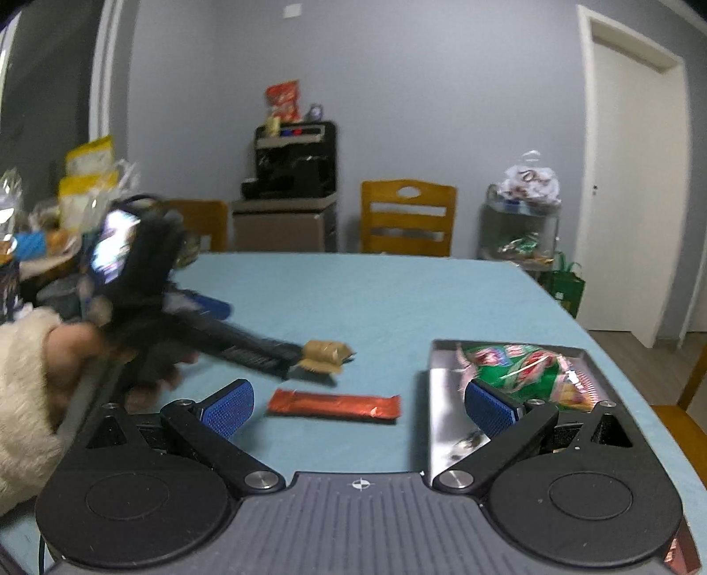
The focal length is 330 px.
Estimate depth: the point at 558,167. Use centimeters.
about 142.1 cm
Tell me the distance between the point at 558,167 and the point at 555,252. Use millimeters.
about 464 mm
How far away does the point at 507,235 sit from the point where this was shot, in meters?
about 1.489 m
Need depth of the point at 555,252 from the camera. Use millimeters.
about 1476 mm
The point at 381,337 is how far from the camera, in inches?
about 17.7 in
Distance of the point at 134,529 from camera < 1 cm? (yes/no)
no
